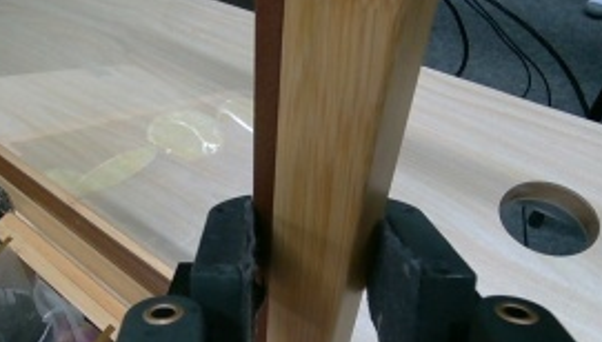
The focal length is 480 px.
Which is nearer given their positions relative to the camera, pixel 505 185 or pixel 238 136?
pixel 505 185

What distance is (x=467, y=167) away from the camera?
0.984 feet

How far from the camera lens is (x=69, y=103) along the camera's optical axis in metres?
0.366

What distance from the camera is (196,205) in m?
0.294

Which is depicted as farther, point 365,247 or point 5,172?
point 5,172

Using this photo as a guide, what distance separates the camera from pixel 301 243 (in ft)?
0.290

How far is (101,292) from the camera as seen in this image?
17.6 centimetres

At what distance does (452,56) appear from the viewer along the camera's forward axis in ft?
4.437

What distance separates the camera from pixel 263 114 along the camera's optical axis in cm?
8.0

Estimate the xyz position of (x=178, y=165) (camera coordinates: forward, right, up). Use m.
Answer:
(0.318, -0.082, 0.003)

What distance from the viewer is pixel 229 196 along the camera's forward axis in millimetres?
297

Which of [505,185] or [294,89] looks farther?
[505,185]

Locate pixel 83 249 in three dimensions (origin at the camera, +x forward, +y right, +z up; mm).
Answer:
(179, -84, -30)

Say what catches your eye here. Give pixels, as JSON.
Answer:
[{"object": "glass-paned lid", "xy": [332, 105]}]

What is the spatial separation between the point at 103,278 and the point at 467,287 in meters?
0.147

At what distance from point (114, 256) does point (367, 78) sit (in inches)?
5.31

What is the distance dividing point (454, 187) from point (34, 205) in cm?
22.3

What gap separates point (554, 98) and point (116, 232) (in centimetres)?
125.9
